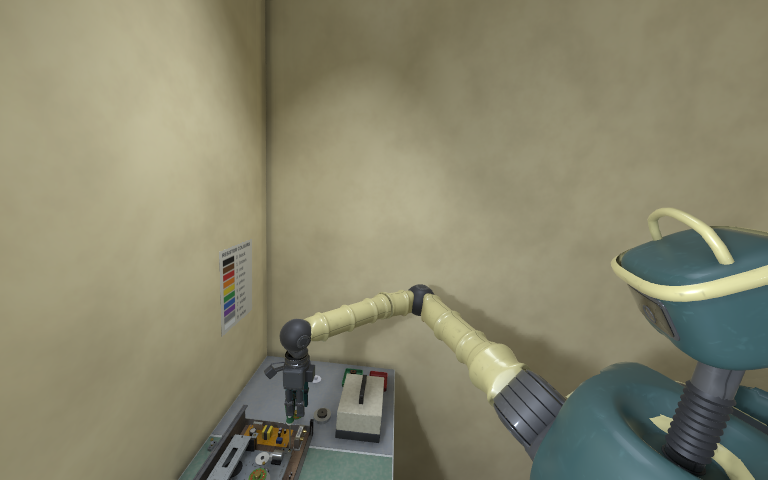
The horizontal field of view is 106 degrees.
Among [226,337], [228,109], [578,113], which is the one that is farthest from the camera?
[578,113]

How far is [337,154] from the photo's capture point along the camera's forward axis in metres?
1.162

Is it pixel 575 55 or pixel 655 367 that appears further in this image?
pixel 655 367

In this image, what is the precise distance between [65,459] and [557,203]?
1.518m

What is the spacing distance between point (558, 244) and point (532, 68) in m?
0.684

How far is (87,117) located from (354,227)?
2.748ft

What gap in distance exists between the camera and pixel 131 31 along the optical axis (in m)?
0.562

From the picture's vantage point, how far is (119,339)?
1.969 ft

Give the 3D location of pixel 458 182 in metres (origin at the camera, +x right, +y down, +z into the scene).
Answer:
(0.299, -0.231, 1.163)

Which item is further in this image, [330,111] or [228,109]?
[330,111]

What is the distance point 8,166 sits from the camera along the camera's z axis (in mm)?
404

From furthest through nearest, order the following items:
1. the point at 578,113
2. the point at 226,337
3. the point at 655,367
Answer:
the point at 655,367
the point at 578,113
the point at 226,337

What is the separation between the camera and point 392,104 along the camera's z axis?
1.110m

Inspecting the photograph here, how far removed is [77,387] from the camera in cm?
52.6

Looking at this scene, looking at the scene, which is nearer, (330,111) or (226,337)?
(226,337)

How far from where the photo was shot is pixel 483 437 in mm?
1432

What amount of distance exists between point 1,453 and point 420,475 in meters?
1.596

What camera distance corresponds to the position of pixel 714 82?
104.2 centimetres

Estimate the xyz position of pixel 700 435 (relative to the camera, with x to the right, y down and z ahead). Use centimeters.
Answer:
(40.3, 24.9, 36.9)

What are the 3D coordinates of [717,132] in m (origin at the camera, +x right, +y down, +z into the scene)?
(1.240, -0.400, 1.078)

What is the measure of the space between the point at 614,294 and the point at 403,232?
939mm

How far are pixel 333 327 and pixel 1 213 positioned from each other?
2.119 feet

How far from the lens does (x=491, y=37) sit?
1044 mm
